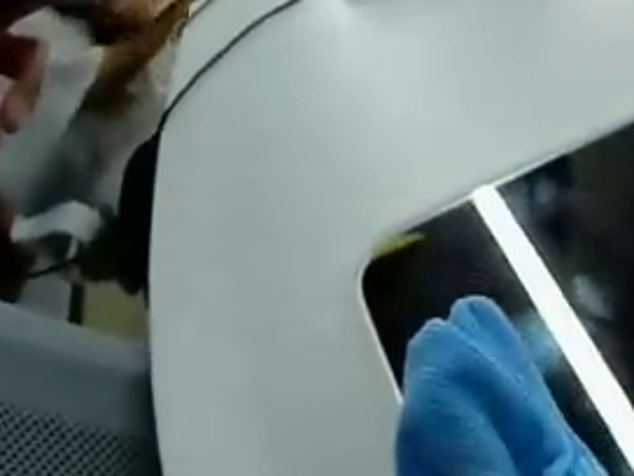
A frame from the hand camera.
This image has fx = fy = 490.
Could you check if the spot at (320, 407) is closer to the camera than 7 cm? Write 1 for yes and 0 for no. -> 0
